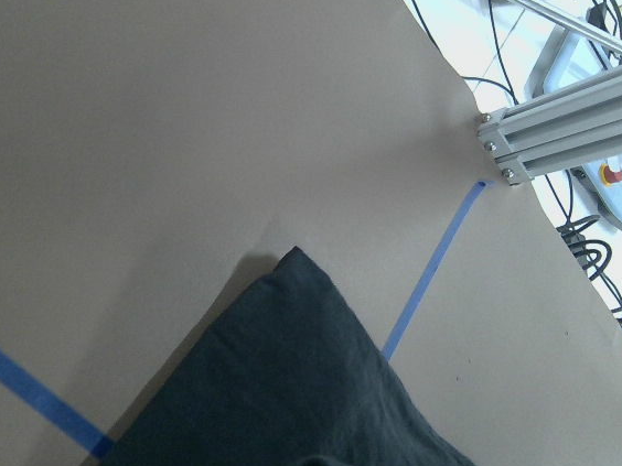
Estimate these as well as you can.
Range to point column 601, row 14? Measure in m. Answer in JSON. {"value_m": 0.909}
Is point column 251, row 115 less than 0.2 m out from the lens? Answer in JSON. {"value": false}
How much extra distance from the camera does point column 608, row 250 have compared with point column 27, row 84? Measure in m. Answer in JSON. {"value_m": 0.349}
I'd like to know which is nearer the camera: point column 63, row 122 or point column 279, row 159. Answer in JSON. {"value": "point column 63, row 122"}
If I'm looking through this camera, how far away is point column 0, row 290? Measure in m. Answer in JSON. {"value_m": 0.234}
